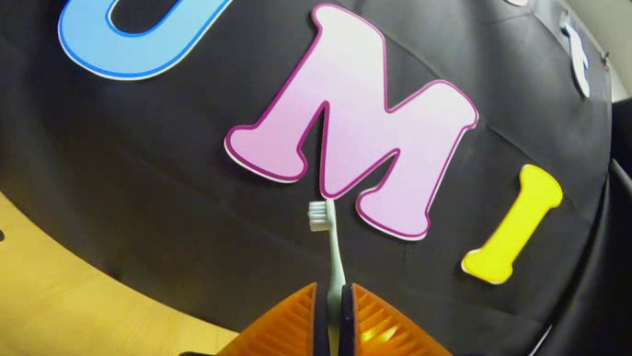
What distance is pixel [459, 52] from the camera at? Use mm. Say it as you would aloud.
Four hundred sixty-one millimetres
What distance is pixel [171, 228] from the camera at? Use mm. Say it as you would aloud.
Three hundred seventy-one millimetres
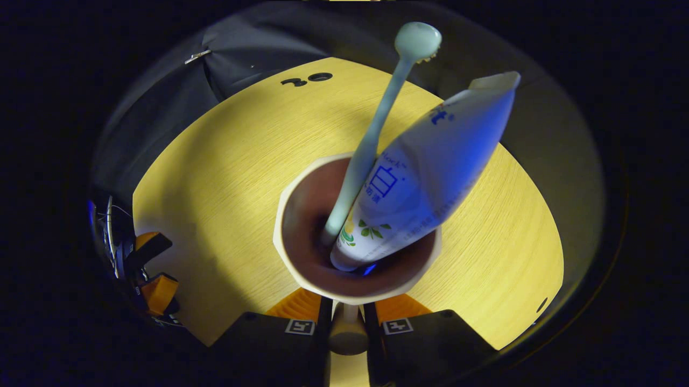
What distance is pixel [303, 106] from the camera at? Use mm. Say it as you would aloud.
Two hundred sixty-four millimetres
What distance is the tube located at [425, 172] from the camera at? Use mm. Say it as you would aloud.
Forty-nine millimetres
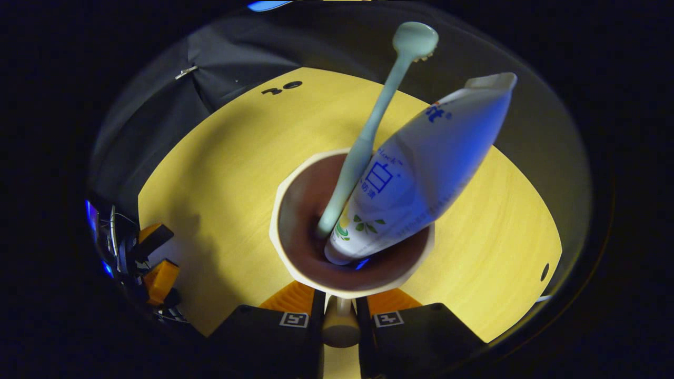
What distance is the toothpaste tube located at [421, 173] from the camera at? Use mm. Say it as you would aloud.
Forty-eight millimetres
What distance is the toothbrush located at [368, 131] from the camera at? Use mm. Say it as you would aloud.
Sixty-nine millimetres
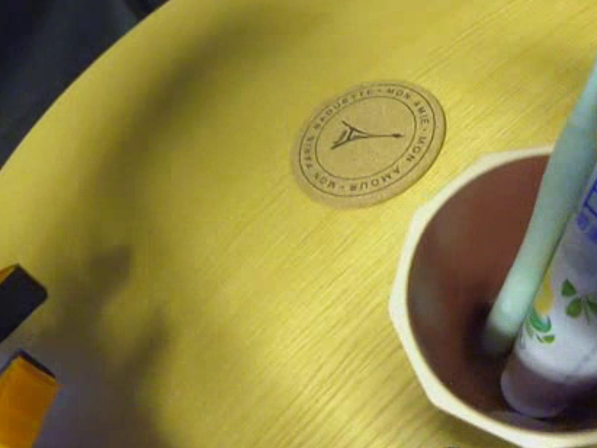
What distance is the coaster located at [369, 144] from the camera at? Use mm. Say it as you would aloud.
Two hundred fifty-three millimetres
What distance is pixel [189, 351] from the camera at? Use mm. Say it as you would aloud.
Two hundred fifty-six millimetres
